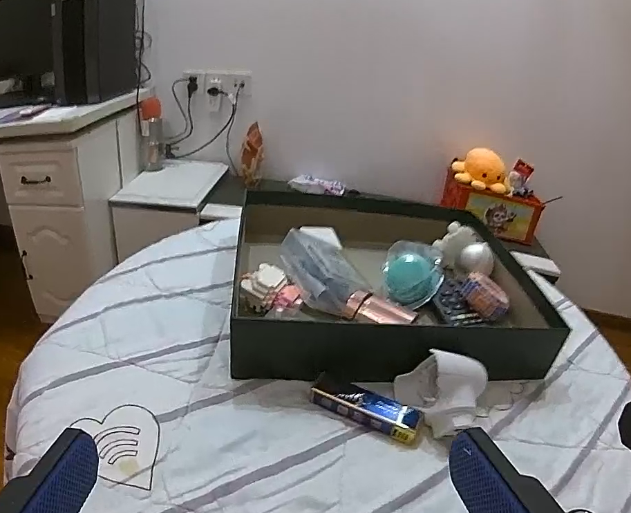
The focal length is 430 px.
From the lens, pixel (591, 300) is about 1.72 m away.
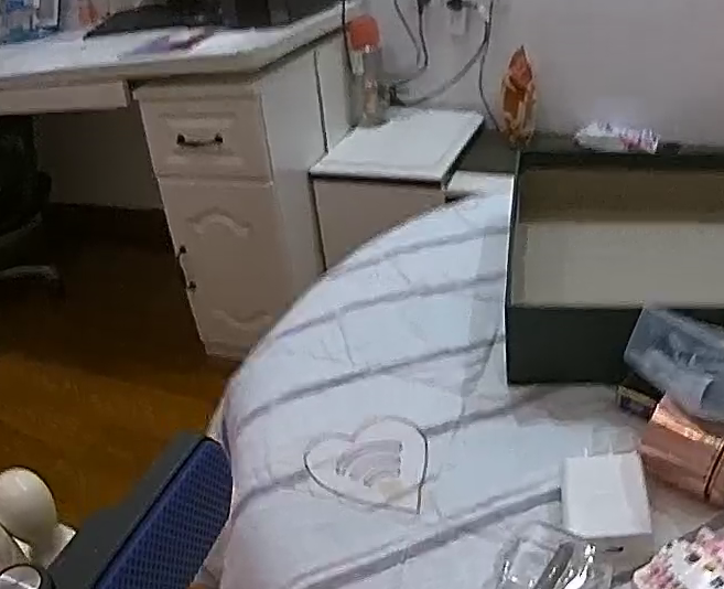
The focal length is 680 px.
From the lens, pixel (150, 228) is about 2.25 m away.
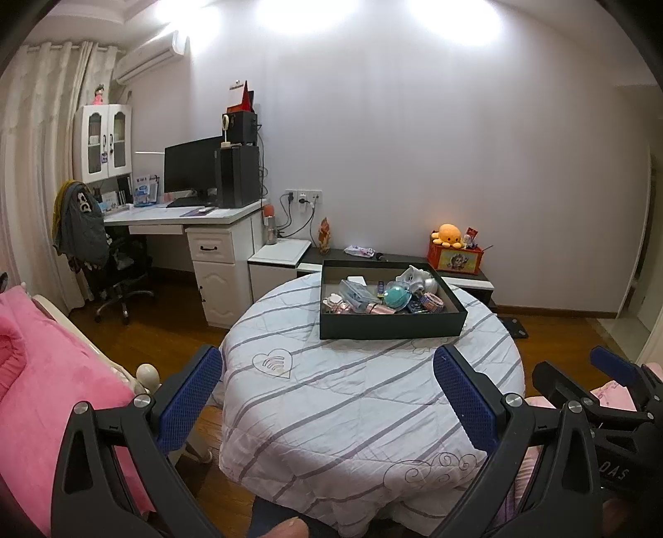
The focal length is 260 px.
From the lens, pixel (323, 126) is about 1.42 m away.
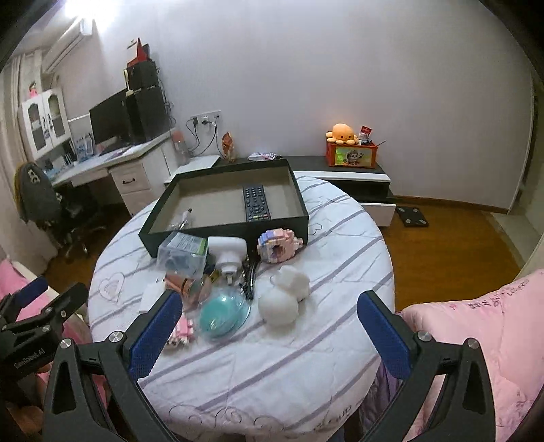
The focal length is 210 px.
From the lens, pixel (353, 99) is about 1.14 m away.
